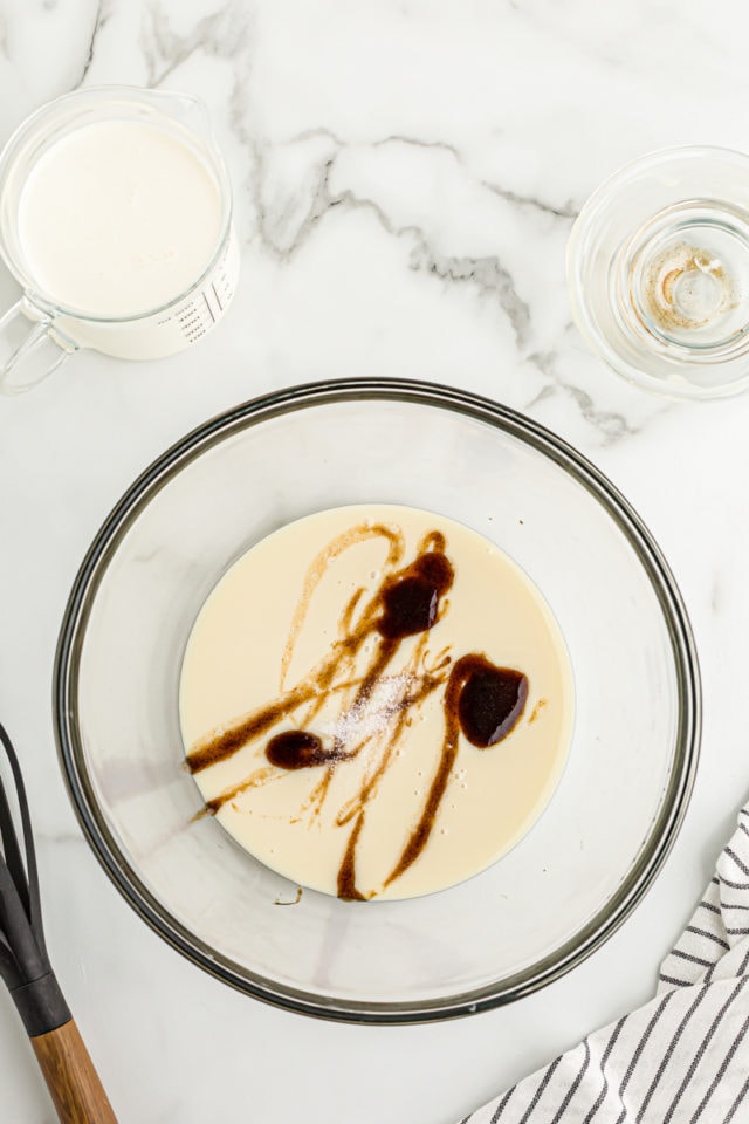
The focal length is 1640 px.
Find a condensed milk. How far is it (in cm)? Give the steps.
Pixel: (377, 701)
Edges: (233, 564), (517, 838)
Apparent size = sqrt((517 - 233)^2 + (838 - 564)^2) = 395 px
Real size: about 15.6 cm
Depth = focal length * real size / apparent size = 1640 * 15.6 / 395 = 64.8 cm
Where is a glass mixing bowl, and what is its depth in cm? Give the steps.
Pixel: (589, 614)
Edges: (135, 487), (622, 918)
Apparent size = sqrt((622 - 135)^2 + (918 - 487)^2) = 650 px
Real size: about 25.9 cm
Depth = focal length * real size / apparent size = 1640 * 25.9 / 650 = 65.3 cm
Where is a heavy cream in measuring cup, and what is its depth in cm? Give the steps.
Pixel: (118, 219)
Edges: (27, 264), (210, 172)
Apparent size = sqrt((210 - 27)^2 + (264 - 172)^2) = 205 px
Real size: about 7.6 cm
Depth = focal length * real size / apparent size = 1640 * 7.6 / 205 = 60.8 cm
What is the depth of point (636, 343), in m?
0.664
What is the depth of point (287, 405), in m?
0.646
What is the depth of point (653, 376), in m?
0.661
